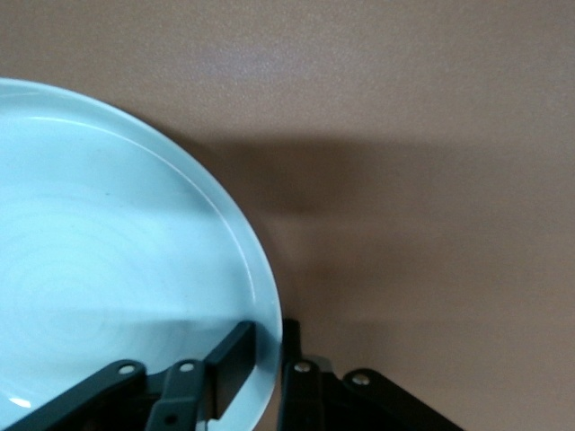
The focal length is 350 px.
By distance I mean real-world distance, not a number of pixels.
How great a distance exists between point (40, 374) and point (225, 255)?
10.2 cm

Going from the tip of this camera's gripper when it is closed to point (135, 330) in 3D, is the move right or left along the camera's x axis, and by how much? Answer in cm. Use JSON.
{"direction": "left", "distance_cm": 5.6}

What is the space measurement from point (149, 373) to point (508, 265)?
0.527 ft

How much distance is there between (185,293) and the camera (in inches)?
5.76

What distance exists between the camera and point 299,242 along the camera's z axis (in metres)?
0.138

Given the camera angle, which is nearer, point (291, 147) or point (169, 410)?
point (169, 410)

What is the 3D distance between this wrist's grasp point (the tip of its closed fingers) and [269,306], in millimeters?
31

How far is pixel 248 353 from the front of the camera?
0.472ft

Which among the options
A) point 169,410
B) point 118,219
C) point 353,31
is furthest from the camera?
point 118,219

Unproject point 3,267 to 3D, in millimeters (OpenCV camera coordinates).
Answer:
(-119, 21, 143)

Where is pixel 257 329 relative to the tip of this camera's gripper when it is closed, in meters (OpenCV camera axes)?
(-0.003, -0.012, -0.016)

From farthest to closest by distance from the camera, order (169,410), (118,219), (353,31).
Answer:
(118,219) → (353,31) → (169,410)

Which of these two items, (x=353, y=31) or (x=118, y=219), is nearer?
(x=353, y=31)

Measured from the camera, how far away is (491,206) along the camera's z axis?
0.135m

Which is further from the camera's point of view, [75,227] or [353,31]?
[75,227]

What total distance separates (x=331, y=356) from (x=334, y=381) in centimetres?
3.5

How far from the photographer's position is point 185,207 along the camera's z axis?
0.453 ft

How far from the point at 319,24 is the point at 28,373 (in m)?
0.190

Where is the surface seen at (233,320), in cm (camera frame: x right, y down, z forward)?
(-2.4, 4.4, 14.9)

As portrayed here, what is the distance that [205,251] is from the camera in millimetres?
142

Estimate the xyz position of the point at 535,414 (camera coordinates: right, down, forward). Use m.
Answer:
(0.114, 0.092, 0.161)

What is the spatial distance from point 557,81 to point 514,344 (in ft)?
0.356

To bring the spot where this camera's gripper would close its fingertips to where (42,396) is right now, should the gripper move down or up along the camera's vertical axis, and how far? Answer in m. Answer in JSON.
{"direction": "down", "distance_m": 0.022}

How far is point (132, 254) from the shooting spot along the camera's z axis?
0.468 ft

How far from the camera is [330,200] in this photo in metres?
0.135

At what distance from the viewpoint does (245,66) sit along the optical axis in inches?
4.74

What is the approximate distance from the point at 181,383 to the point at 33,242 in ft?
0.297
